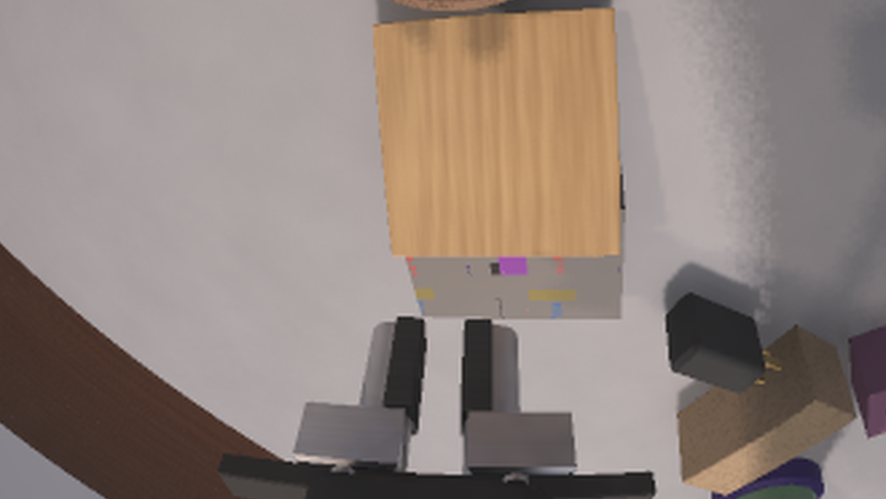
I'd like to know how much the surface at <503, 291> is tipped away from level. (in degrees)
0°
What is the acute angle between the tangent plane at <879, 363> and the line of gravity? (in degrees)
0°
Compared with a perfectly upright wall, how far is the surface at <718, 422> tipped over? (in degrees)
0°
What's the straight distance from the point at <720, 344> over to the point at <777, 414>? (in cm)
5.8 cm
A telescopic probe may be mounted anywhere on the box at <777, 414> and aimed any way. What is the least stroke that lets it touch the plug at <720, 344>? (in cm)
0.7 cm
